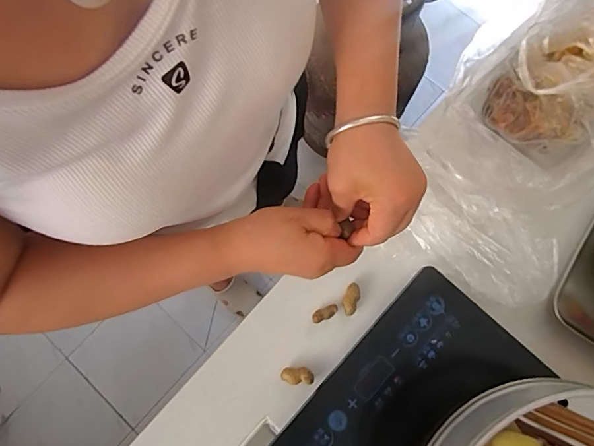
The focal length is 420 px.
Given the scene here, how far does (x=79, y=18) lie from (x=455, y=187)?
45.0cm

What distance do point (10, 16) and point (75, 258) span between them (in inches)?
8.38

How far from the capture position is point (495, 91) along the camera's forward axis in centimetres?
54.3

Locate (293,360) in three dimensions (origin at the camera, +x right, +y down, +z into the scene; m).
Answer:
(-0.004, 0.167, 0.503)

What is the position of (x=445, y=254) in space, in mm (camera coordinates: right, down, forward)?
(176, 38, 494)

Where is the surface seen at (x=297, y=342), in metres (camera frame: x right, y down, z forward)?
(0.001, 0.146, 0.509)

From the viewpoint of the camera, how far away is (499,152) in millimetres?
506

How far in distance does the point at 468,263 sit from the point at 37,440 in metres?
1.369

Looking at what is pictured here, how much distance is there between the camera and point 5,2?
17.5 centimetres

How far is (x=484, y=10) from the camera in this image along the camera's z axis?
5.343 feet

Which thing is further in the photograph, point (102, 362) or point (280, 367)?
point (102, 362)

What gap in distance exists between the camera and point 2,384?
4.189ft

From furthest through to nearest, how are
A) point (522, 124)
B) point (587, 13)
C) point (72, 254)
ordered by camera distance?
point (522, 124), point (587, 13), point (72, 254)

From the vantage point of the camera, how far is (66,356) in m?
1.319

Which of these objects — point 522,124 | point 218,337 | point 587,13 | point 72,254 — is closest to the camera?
point 72,254

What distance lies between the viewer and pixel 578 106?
477mm

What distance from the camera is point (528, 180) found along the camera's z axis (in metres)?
0.486

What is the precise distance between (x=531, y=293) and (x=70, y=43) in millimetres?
496

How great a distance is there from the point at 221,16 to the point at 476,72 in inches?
16.08

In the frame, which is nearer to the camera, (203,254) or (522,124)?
(203,254)

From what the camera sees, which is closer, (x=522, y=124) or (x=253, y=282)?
(x=522, y=124)

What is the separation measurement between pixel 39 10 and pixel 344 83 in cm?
22.3

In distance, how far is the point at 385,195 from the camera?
32.2cm
